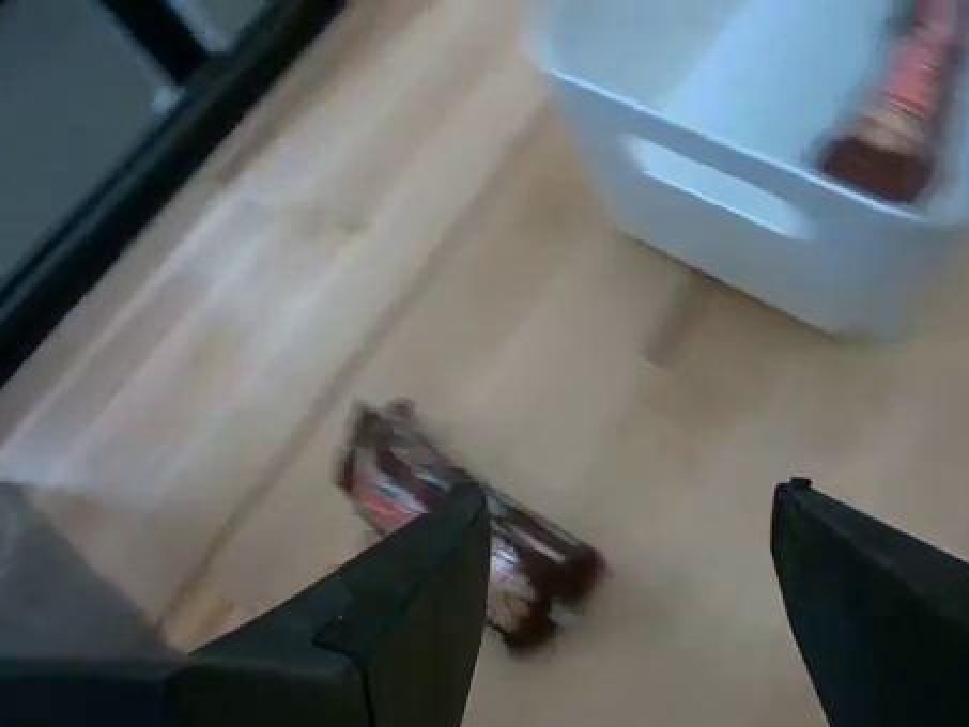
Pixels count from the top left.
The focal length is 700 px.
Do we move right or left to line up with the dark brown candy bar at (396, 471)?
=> Left.
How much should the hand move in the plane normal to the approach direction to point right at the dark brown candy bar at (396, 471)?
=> 6.7 cm left, 4.5 cm down.
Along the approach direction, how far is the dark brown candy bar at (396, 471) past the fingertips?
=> 10.5 cm.
